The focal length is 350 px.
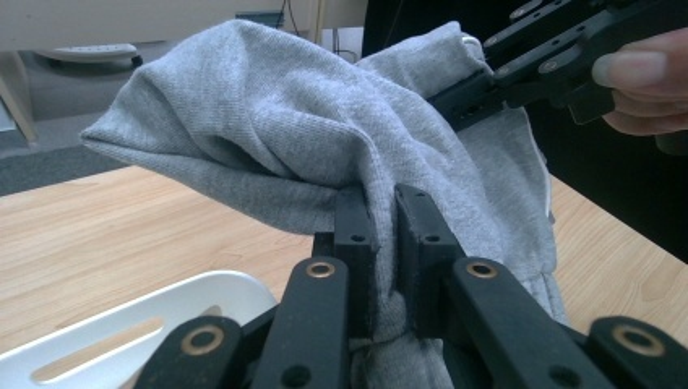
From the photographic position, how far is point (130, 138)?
10.0 centimetres

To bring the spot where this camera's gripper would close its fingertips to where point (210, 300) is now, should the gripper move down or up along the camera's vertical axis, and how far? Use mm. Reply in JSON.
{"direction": "down", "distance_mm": 68}

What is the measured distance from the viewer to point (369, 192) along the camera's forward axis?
0.10 meters

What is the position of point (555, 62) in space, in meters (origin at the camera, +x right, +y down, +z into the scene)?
(0.087, -0.055, 0.145)

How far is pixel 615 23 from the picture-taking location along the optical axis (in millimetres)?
134

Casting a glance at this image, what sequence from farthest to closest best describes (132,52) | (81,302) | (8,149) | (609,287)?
(132,52) > (8,149) > (609,287) > (81,302)

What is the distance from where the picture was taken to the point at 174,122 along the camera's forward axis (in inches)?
4.14

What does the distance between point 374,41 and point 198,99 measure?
1515 millimetres

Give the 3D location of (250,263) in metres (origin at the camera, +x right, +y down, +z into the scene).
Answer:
(-0.096, 0.070, 0.358)

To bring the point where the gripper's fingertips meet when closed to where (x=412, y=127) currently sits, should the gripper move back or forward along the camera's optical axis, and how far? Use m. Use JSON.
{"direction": "forward", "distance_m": 0.027}

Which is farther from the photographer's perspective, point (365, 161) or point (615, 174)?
point (615, 174)

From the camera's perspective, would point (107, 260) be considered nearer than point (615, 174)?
Yes

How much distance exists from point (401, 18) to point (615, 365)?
146.8 centimetres

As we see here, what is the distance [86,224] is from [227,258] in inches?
5.96

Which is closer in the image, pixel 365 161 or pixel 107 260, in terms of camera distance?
pixel 365 161

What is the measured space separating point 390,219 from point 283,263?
0.29m

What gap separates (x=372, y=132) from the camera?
109 millimetres

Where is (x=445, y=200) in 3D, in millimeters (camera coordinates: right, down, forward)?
(35, 2, 121)

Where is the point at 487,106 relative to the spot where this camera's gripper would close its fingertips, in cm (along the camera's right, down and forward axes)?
(6.2, -5.1, 6.2)

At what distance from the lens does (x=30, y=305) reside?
0.966ft

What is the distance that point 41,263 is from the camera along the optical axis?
1.059 ft

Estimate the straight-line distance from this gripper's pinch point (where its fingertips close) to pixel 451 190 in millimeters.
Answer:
34

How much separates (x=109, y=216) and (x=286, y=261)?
0.20m

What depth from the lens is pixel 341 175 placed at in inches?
4.16

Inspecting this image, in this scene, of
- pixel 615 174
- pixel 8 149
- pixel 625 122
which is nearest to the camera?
pixel 625 122

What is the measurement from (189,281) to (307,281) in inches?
7.69

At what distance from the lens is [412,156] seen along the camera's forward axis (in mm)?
111
